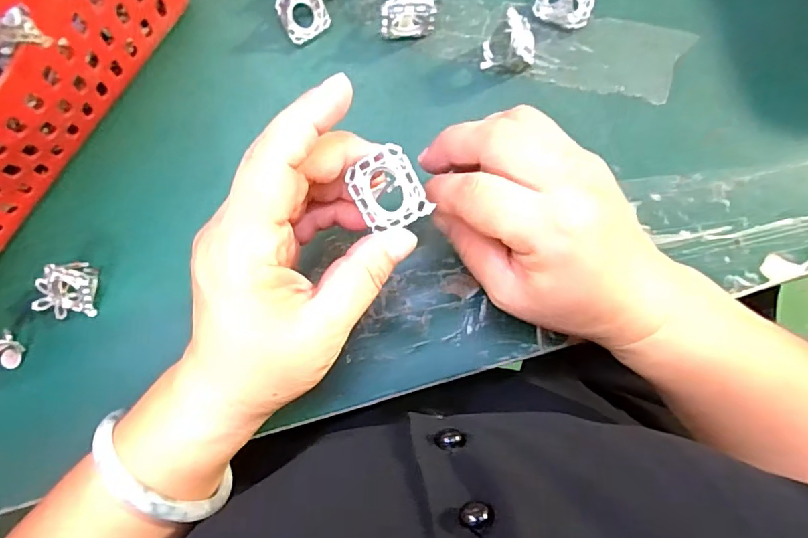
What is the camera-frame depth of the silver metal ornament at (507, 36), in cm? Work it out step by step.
Opposite edges: (509, 6), (509, 72)
Actual span parallel to the image plane ≈ 3.6 cm
Span in pixels = 72 - 6 = 66 px
Focal length ≈ 520 px
Depth = focal length · actual span / span in pixels = 520 · 3.6 / 66 = 28.4 cm
